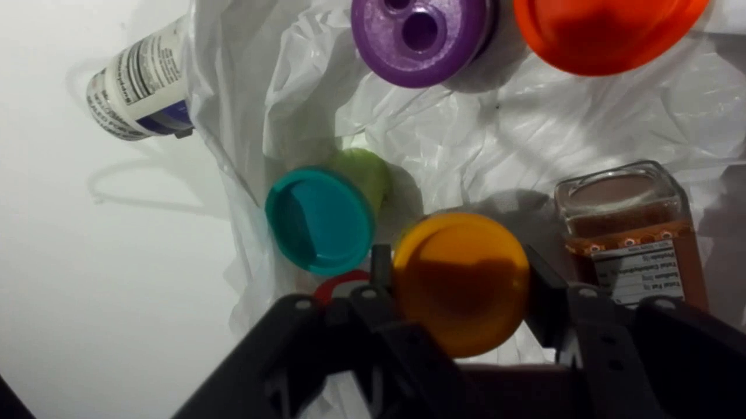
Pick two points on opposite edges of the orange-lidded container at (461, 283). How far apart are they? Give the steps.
Real span: about 4.9 cm
Edges: (408, 231), (517, 327)
Span in the image = sqrt((517 - 408)^2 + (327 - 231)^2) = 145 px
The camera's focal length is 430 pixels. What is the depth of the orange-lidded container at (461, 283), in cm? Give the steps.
Depth = focal length * real span / span in the image = 430 * 4.9 / 145 = 14.5 cm
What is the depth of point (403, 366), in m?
0.087
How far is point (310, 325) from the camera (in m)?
0.110
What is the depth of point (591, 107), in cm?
18.1
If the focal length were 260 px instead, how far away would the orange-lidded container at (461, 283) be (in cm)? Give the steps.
Depth = focal length * real span / span in the image = 260 * 4.9 / 145 = 8.8 cm
